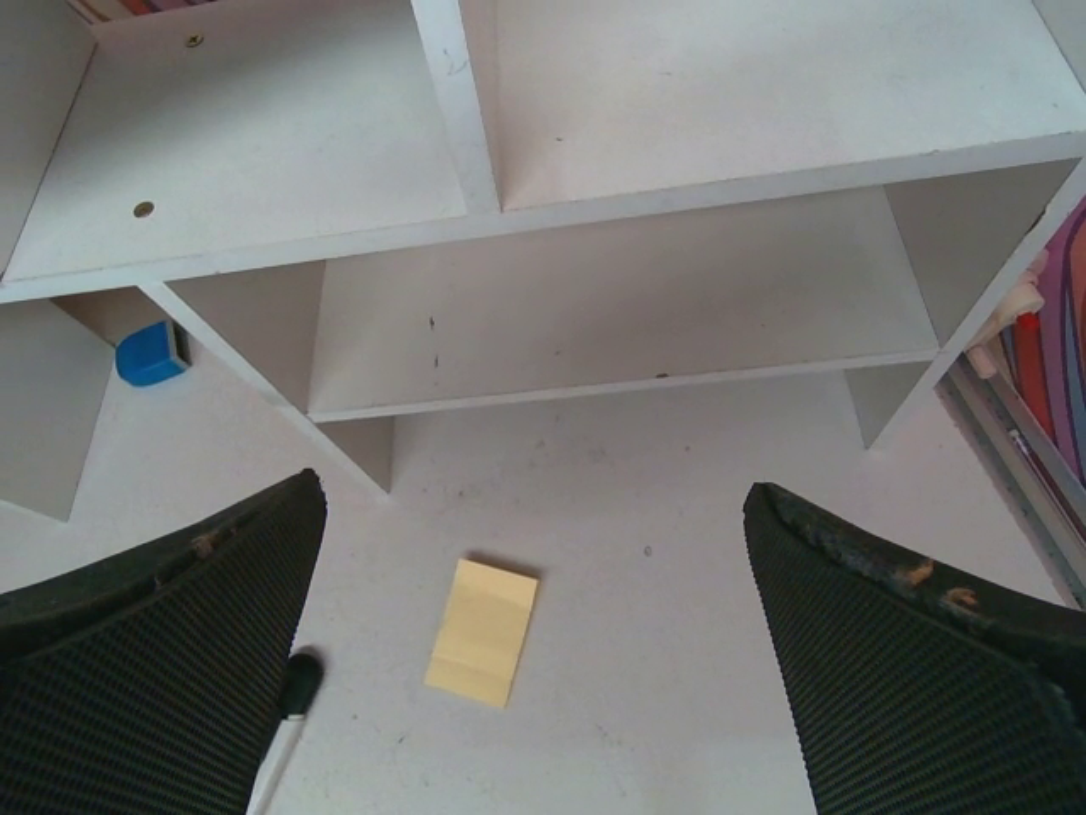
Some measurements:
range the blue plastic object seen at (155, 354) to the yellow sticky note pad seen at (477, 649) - 341 mm
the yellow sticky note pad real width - 49 mm
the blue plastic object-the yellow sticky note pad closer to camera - the yellow sticky note pad
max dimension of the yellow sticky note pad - 74 mm
